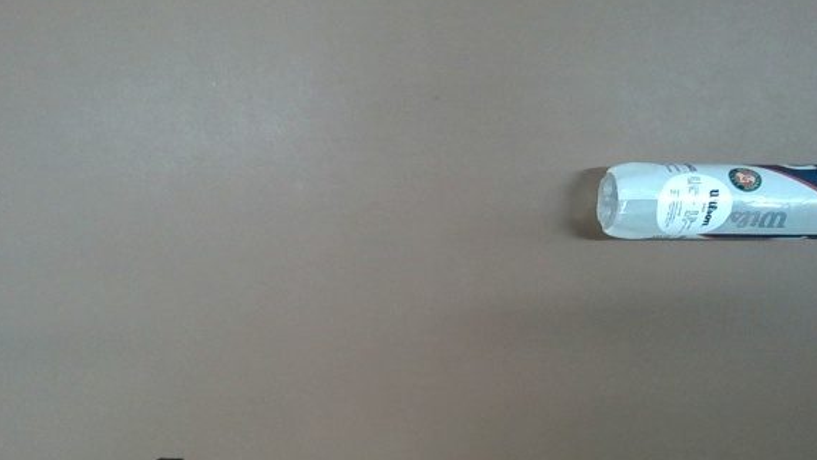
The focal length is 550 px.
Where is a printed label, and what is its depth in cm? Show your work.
Pixel: (696, 201)
Opposite edges: (658, 204), (732, 204)
Size in the image = 732 - 658 = 74 px
Real size ≈ 6.9 cm
Distance from the camera = focal length · real size / size in the image = 550 · 6.9 / 74 = 51.3 cm
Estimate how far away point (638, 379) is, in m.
0.63
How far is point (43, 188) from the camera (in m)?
0.61
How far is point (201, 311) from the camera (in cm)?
63.3
